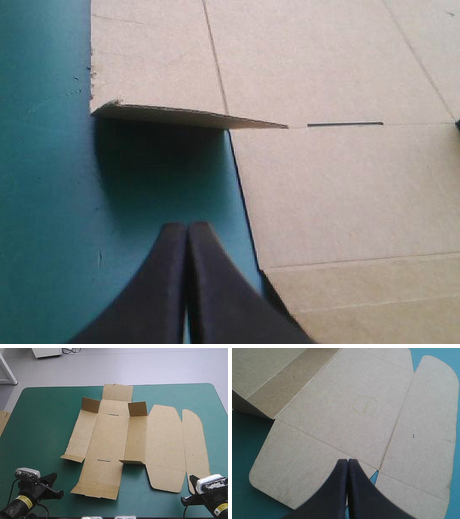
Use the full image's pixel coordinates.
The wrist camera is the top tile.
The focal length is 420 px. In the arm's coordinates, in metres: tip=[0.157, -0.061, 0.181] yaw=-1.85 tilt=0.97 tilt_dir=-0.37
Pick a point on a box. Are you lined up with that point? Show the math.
Box: at (299, 71)
Spot straight below the gripper: (160, 333)
Offset right in the image ≈ 0.106 m
Offset up in the image ≈ 0.188 m
Image right, in the arm's axes = (cos(yaw), sin(yaw)) = (cos(-1.85), sin(-1.85)) = (-0.276, -0.961)
Image up, in the arm's axes = (-sin(yaw), cos(yaw)) = (0.961, -0.276)
Move = offset right × image right + offset up × image up = 0.106 × (-0.276, -0.961) + 0.188 × (0.961, -0.276) = (0.151, -0.154) m
New position = tip + move = (0.157, -0.061) + (0.151, -0.154) = (0.308, -0.215) m
Length of the move = √(0.151² + (-0.154)²) = 0.216 m
Lined up (within 0.02 m)? 0.216 ≥ 0.02, so no
